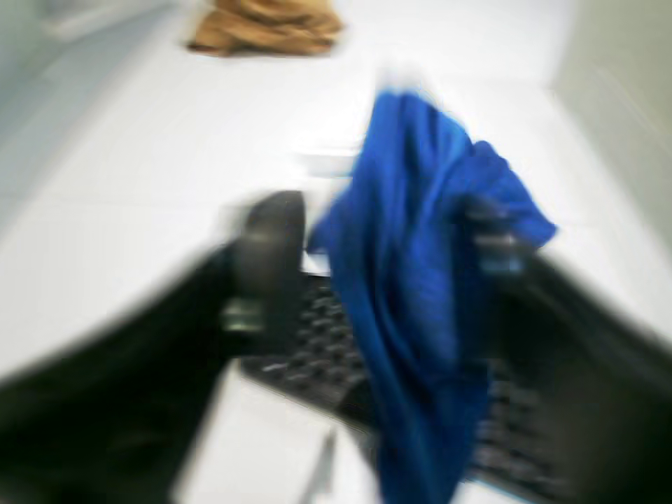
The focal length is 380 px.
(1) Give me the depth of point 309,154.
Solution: about 0.56 m
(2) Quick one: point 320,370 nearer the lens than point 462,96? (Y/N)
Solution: Y
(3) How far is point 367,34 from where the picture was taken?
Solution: about 0.78 m
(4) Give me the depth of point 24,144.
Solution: about 0.62 m
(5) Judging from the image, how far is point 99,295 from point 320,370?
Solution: about 0.27 m
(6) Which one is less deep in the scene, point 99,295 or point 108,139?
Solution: point 99,295
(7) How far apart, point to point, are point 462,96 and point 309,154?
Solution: about 0.30 m
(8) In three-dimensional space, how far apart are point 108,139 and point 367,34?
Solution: about 0.52 m
